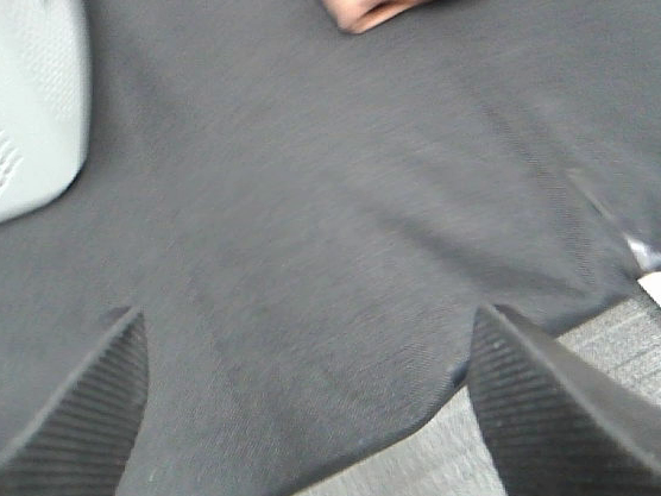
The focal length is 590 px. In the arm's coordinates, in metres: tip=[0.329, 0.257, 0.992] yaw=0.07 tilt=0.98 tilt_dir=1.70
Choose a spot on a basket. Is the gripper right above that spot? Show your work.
Basket: pixel (0, 89)
Spot straight below the gripper: below the image
Error right in the image ≈ -0.198 m
Error up in the image ≈ 0.219 m
Image right, in the arm's axes = (cos(yaw), sin(yaw)) = (cos(0.07), sin(0.07)) = (0.998, 0.070)
Image up, in the arm's axes = (-sin(yaw), cos(yaw)) = (-0.070, 0.998)
Move = error right × image right + error up × image up = -0.198 × (0.998, 0.070) + 0.219 × (-0.070, 0.998) = (-0.213, 0.205) m
Target = tip + move = (0.329, 0.257) + (-0.213, 0.205) = (0.116, 0.462) m
Distance to move = √((-0.213)² + 0.205²) = 0.296 m
Lined up (within 0.02 m)? 0.296 ≥ 0.02, so no
